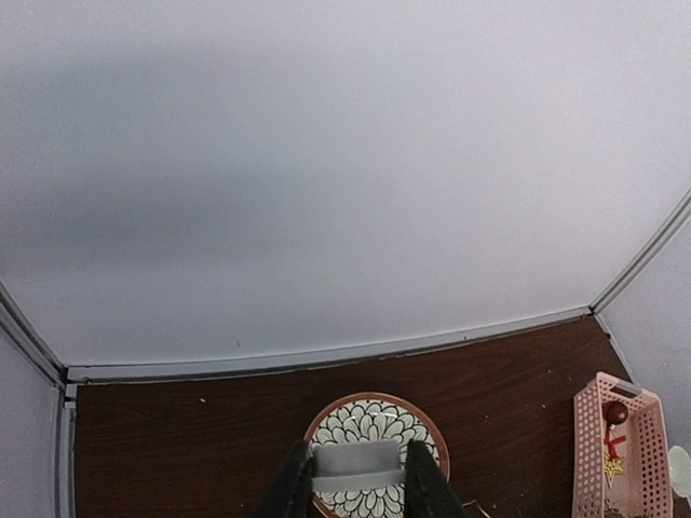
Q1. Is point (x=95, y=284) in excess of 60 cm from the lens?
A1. no

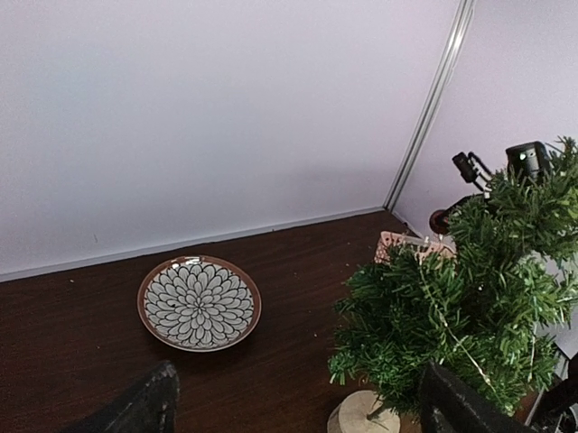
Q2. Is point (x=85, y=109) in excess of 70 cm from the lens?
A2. no

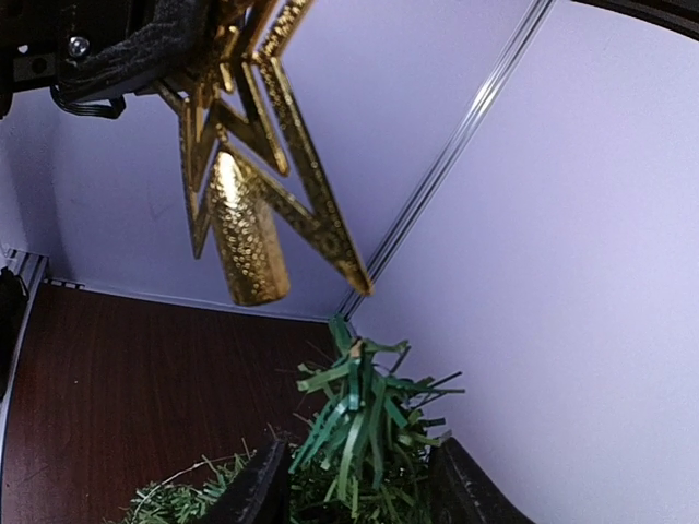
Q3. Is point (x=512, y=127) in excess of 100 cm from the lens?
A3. no

